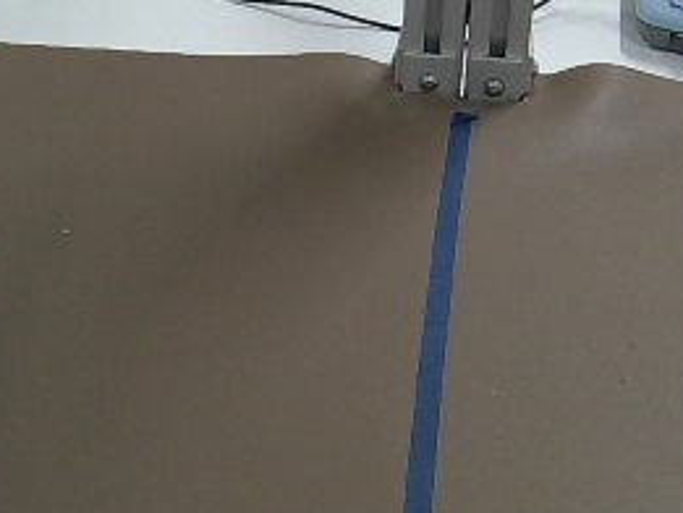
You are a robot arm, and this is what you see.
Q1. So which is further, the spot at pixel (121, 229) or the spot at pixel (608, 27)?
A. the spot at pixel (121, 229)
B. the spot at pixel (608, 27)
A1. B

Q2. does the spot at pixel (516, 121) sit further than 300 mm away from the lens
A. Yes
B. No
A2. A

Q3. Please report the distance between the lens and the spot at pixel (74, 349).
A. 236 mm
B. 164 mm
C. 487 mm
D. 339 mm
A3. C

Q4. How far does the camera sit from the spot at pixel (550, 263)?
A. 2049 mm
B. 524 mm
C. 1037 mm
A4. B

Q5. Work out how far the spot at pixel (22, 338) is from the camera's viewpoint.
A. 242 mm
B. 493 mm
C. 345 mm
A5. B

